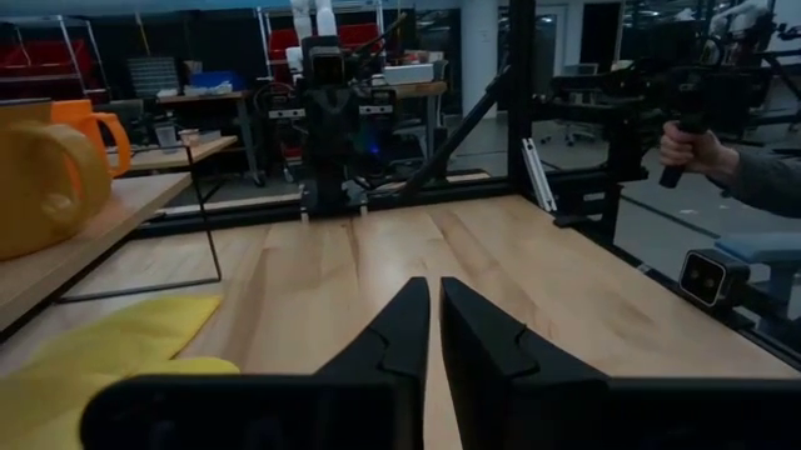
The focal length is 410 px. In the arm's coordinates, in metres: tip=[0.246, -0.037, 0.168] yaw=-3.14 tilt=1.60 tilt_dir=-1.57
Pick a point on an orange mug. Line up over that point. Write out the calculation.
Orange mug: at (90, 123)
Where the gripper would land: below the picture
Gap right in the picture ≈ -0.306 m
Gap up in the picture ≈ 0.291 m
Picture right, in the arm's axes = (cos(yaw), sin(yaw)) = (cos(-3.14), sin(-3.14)) = (-1.000, -0.002)
Picture up, in the arm's axes = (-sin(yaw), cos(yaw)) = (0.002, -1.000)
Move = gap right · picture right + gap up · picture up = -0.306 · (-1.000, -0.002) + 0.291 · (0.002, -1.000) = (0.307, -0.290) m
New position = tip + move = (0.246, -0.037) + (0.307, -0.290) = (0.553, -0.327) m
Length of the move = √(0.307² + (-0.290)²) = 0.422 m
Already lined up (within 0.02 m)? 0.422 ≥ 0.02, so no
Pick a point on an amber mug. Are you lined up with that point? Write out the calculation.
Amber mug: at (38, 175)
Where the gripper would land: below the picture
Gap right in the picture ≈ -0.255 m
Gap up in the picture ≈ 0.166 m
Picture right, in the arm's axes = (cos(yaw), sin(yaw)) = (cos(-3.14), sin(-3.14)) = (-1.000, -0.002)
Picture up, in the arm's axes = (-sin(yaw), cos(yaw)) = (0.002, -1.000)
Move = gap right · picture right + gap up · picture up = -0.255 · (-1.000, -0.002) + 0.166 · (0.002, -1.000) = (0.255, -0.165) m
New position = tip + move = (0.246, -0.037) + (0.255, -0.165) = (0.501, -0.202) m
Length of the move = √(0.255² + (-0.165)²) = 0.304 m
Lined up (within 0.02 m)? 0.304 ≥ 0.02, so no
